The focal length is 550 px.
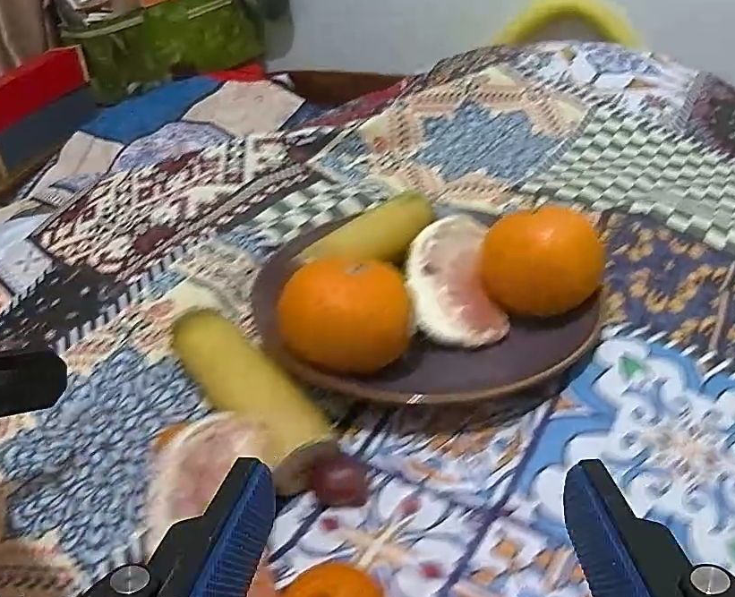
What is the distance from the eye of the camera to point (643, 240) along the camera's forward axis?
33.3 centimetres

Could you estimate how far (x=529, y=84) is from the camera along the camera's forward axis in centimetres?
52.8

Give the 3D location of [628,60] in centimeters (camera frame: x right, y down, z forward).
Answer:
(29.3, -28.1, 54.7)

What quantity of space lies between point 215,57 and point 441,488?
1.633 metres

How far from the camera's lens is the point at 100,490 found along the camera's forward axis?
0.751 ft

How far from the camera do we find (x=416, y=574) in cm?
18.8

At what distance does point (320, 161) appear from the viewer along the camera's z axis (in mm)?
467

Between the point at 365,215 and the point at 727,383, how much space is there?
0.229 meters

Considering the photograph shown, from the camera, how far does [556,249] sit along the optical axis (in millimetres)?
263

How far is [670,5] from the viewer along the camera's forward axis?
1.079 m

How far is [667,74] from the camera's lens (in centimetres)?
53.2

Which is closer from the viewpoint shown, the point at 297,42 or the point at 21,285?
the point at 21,285

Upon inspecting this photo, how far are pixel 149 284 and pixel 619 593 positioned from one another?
1.055 ft

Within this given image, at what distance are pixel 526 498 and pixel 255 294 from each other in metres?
0.178

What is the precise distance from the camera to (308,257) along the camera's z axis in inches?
11.65

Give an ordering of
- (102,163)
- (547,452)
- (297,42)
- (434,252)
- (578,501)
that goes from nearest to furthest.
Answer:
(578,501)
(547,452)
(434,252)
(102,163)
(297,42)

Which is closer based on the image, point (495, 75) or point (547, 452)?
point (547, 452)

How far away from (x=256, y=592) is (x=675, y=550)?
15.5cm

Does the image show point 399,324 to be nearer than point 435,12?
Yes

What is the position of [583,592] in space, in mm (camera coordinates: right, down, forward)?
(77, 107, 169)

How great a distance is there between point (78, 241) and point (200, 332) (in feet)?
0.740

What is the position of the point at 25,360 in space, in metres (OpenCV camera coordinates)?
(-0.099, 0.016, 0.138)

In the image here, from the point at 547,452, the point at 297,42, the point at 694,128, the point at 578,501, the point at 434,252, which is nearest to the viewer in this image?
the point at 578,501
